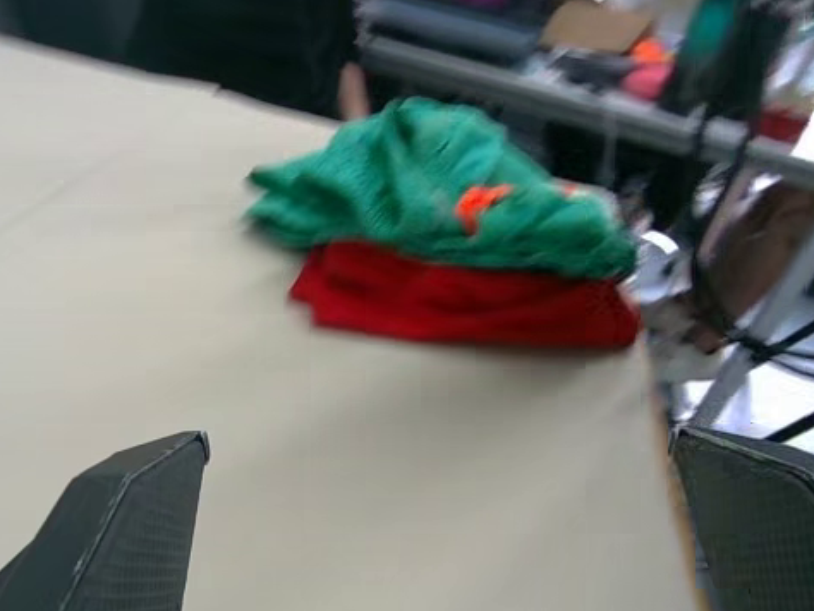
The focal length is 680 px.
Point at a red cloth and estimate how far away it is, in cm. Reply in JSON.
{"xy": [363, 289], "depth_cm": 36.3}
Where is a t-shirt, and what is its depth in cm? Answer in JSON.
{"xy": [299, 60], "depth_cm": 89.1}
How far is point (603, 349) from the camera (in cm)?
36.6
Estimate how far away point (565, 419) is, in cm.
31.1
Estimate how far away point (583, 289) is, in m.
0.372
